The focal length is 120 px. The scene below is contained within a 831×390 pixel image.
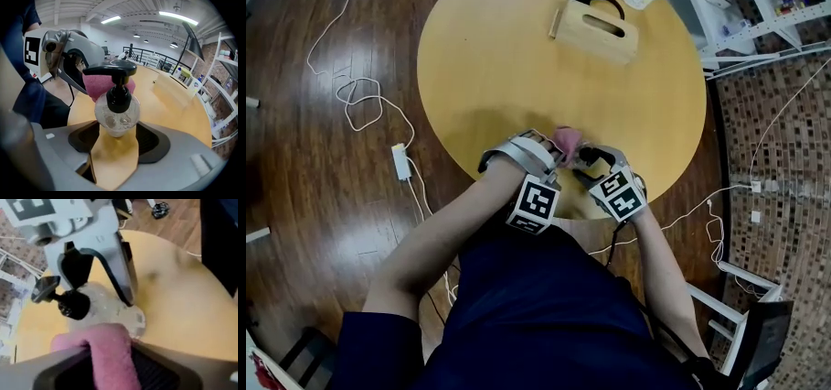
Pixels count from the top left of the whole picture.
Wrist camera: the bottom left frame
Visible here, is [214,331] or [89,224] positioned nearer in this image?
[89,224]

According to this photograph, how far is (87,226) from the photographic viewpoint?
9.0cm

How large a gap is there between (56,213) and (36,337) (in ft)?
1.353

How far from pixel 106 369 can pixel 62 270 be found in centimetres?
12.1

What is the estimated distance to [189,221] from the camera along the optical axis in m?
1.015

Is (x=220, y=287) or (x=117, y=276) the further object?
(x=220, y=287)

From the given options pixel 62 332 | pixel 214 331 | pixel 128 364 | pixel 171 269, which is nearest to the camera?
pixel 128 364

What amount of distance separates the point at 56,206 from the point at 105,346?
96 millimetres

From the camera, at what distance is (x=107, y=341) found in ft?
0.285

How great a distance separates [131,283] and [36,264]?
1601mm

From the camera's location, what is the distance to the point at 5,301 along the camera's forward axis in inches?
48.50

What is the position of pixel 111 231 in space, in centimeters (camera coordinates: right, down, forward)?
(-0.5, -5.1, 9.0)

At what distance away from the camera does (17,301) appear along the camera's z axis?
1.039 metres

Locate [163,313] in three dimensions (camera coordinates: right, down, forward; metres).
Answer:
(0.075, 0.032, 0.196)

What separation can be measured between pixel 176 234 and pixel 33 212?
1302 mm

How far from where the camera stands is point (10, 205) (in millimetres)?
53

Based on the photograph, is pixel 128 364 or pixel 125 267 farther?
pixel 125 267

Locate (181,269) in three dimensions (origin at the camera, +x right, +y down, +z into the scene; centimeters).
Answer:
(11.3, -4.3, 20.1)

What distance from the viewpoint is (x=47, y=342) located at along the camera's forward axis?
345mm

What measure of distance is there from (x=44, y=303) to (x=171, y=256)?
0.492 meters

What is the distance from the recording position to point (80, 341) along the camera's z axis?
0.095 meters

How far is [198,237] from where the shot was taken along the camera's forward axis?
36.51 inches

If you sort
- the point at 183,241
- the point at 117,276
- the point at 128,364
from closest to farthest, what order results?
the point at 128,364
the point at 117,276
the point at 183,241
